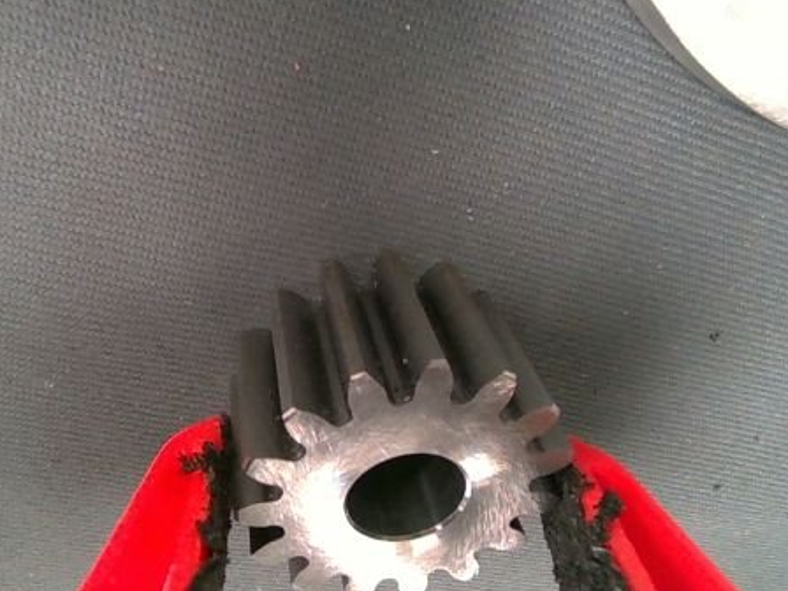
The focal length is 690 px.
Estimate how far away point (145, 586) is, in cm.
6.7
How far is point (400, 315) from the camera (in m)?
0.08
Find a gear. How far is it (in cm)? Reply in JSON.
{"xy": [394, 419], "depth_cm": 7.6}
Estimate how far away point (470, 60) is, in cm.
8.0
